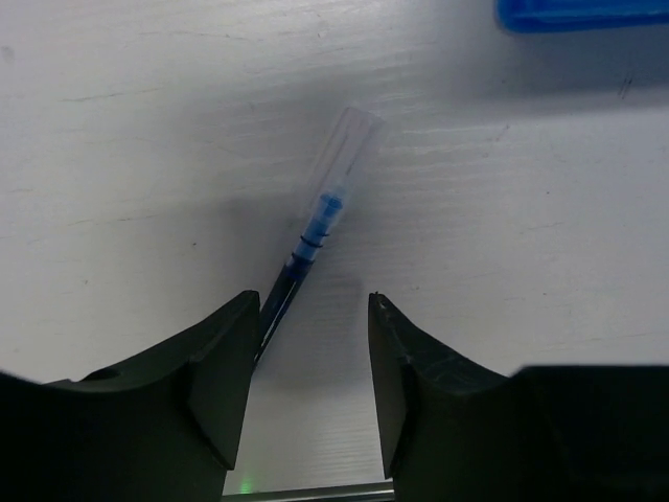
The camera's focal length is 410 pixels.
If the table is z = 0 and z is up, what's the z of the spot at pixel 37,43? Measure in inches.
0.0
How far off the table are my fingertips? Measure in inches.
0.7
